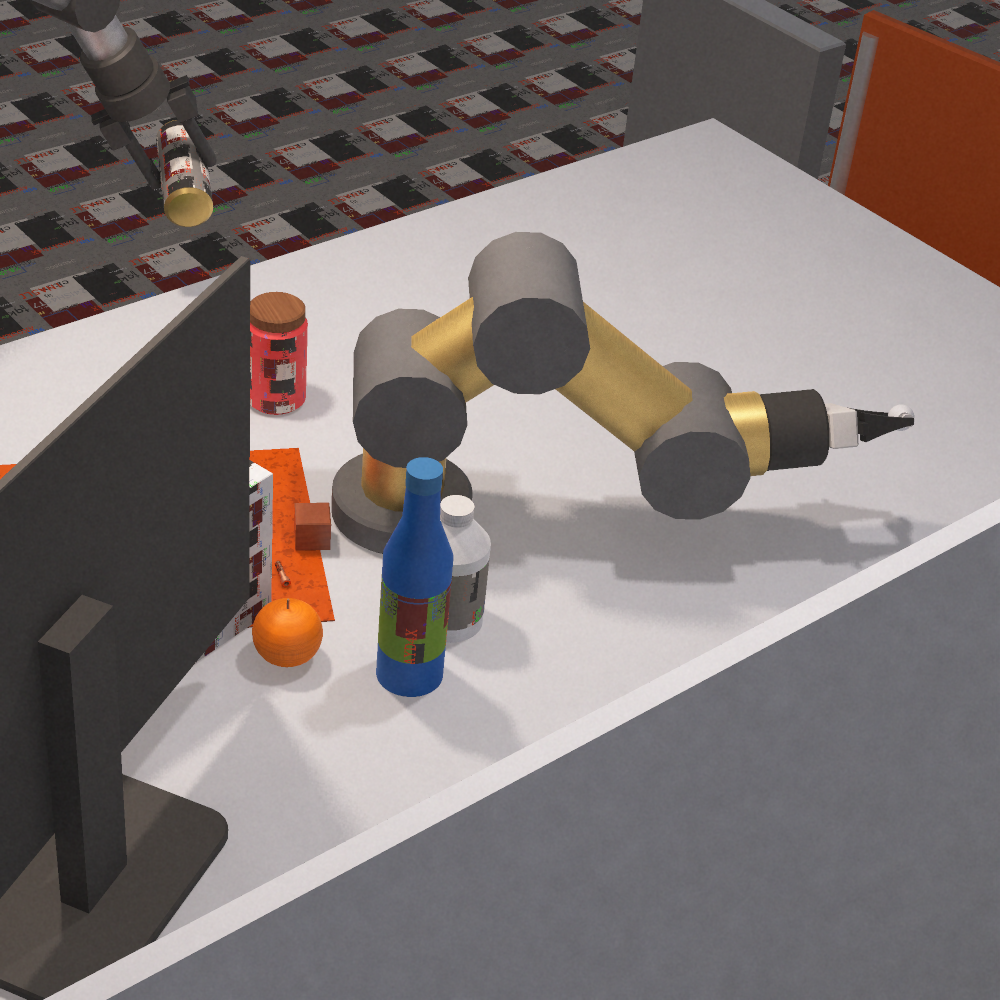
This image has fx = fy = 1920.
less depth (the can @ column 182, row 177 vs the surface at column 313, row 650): The surface at column 313, row 650
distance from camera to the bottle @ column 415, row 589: 1.6 meters
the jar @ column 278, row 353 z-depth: 1.9 meters
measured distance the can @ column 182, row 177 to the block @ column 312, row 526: 0.5 meters
